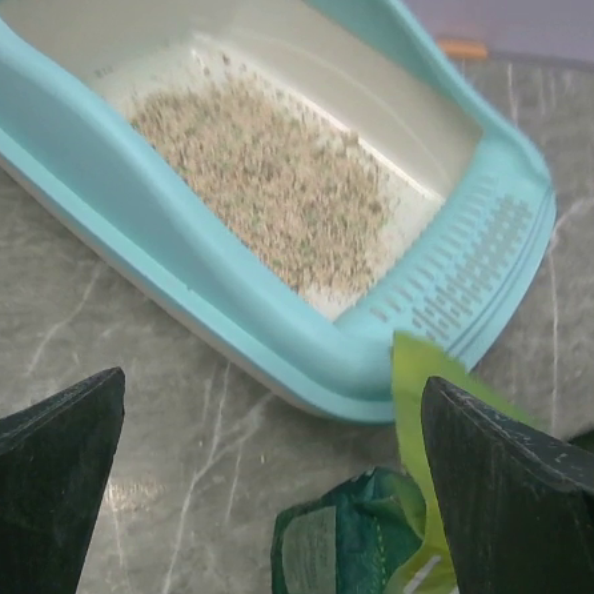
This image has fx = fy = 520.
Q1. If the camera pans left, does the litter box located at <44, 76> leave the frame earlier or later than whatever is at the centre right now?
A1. Later

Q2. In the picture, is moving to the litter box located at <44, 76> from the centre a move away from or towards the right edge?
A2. Away from

